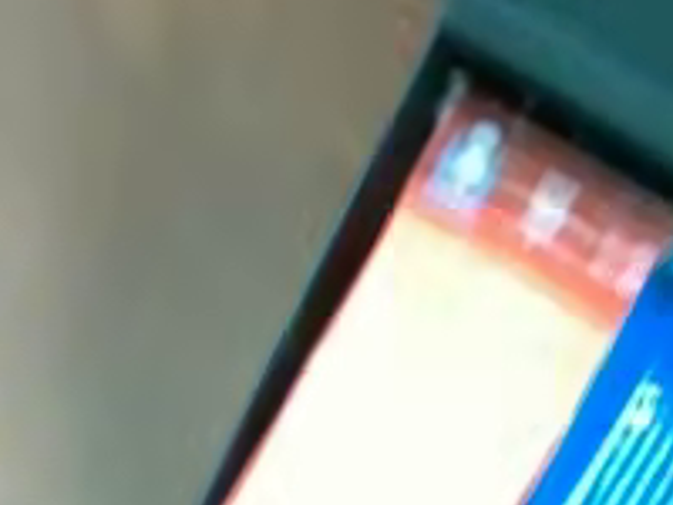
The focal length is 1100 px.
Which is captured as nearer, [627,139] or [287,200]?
[627,139]

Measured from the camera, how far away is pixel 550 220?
0.22 meters

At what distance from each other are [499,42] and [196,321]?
19.4 cm

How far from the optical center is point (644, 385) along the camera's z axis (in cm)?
19.4

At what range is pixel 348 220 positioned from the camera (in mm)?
255

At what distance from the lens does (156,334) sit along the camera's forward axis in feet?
1.32

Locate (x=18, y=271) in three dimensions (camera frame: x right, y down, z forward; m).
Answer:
(-0.115, 0.009, 0.450)

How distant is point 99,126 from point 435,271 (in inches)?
9.03

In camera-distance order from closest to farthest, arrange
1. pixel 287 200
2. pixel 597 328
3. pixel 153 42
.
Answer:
pixel 597 328
pixel 287 200
pixel 153 42

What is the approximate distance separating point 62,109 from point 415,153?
0.744 ft

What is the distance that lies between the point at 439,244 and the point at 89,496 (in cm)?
23.8

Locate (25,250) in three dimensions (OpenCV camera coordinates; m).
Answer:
(-0.112, 0.001, 0.448)

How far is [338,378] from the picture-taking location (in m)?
0.24

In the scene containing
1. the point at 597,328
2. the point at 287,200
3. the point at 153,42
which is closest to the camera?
the point at 597,328

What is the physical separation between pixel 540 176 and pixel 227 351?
185mm

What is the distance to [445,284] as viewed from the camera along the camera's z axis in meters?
0.23

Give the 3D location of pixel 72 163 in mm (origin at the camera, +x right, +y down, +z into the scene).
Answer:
(-91, -31, 436)

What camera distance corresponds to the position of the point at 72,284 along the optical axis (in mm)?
431

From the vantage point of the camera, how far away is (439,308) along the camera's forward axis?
0.23 meters

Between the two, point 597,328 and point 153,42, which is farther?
point 153,42

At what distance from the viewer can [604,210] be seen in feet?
0.70

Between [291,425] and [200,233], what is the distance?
6.16 inches
